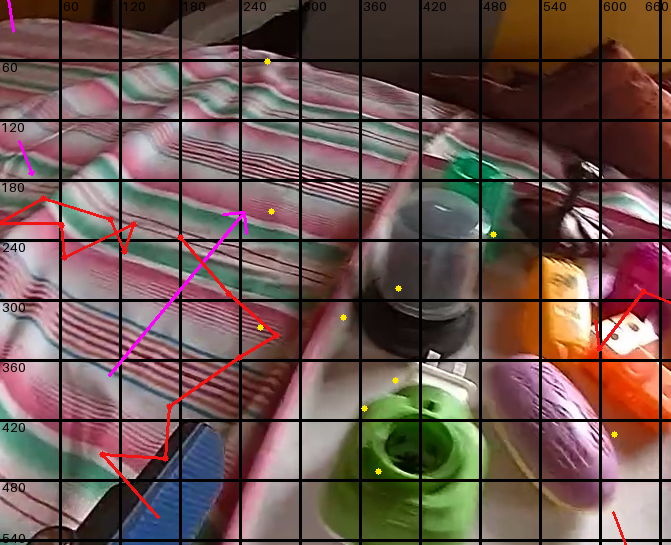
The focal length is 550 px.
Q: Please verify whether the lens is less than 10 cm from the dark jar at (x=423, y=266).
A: no
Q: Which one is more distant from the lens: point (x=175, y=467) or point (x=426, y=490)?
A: point (x=426, y=490)
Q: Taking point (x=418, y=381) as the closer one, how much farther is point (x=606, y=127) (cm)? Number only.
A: 22.4
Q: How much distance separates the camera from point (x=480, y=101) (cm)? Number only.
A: 49.5
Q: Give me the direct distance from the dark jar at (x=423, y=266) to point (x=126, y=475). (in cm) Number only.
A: 15.0
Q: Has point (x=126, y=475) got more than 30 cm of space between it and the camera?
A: no
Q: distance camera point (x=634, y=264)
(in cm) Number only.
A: 27.4
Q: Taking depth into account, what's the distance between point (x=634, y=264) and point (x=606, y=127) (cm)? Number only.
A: 21.3
